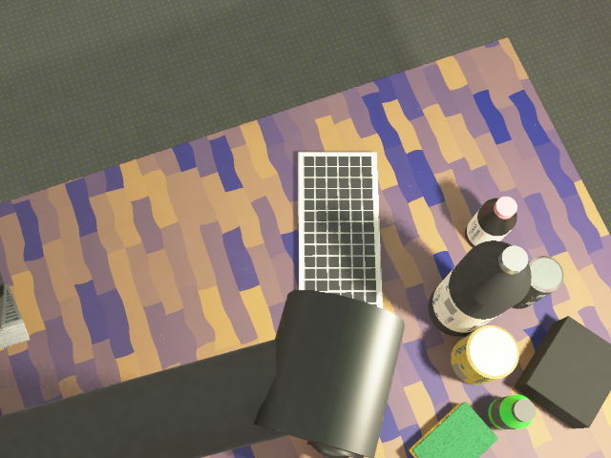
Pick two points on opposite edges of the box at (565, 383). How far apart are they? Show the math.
True size ≈ 13.3 cm
Edges: (548, 412), (596, 335)
Apparent size = √((596 - 548)² + (412 - 335)²) = 91 px
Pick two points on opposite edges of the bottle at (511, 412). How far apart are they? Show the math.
True size ≈ 4.6 cm
Edges: (511, 395), (511, 428)
Apparent size = 428 - 395 = 33 px
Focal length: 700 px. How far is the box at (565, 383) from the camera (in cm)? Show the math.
Distance = focal length · true size / apparent size = 700 · 13.3 / 91 = 102.3 cm
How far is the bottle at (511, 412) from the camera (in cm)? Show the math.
Distance = focal length · true size / apparent size = 700 · 4.6 / 33 = 97.6 cm
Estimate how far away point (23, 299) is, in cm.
110.0
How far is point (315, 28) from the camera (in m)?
2.163
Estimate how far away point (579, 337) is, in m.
1.029
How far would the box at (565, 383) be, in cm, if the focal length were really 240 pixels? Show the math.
Distance = focal length · true size / apparent size = 240 · 13.3 / 91 = 35.1 cm
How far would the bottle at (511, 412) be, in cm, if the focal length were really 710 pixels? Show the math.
Distance = focal length · true size / apparent size = 710 · 4.6 / 33 = 99.0 cm
